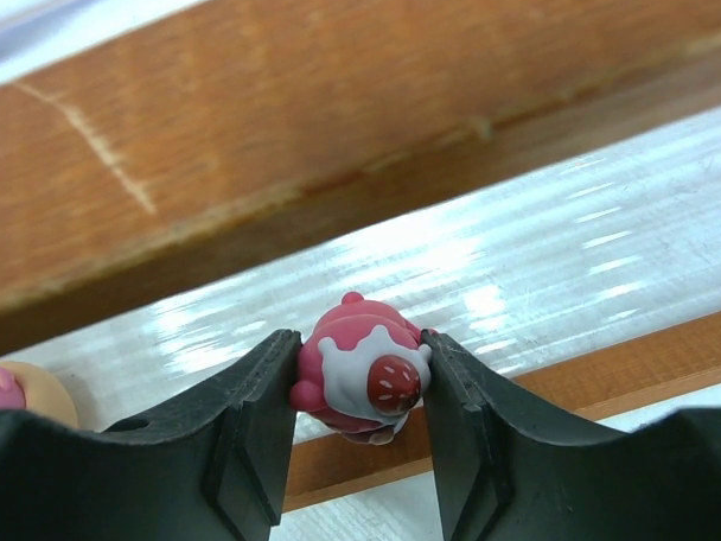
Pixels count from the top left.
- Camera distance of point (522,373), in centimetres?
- 16.9 centimetres.
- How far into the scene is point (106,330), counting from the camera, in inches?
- 7.9 inches.
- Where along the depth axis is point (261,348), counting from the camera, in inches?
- 5.1 inches.
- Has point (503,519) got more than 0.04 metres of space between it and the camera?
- Yes.
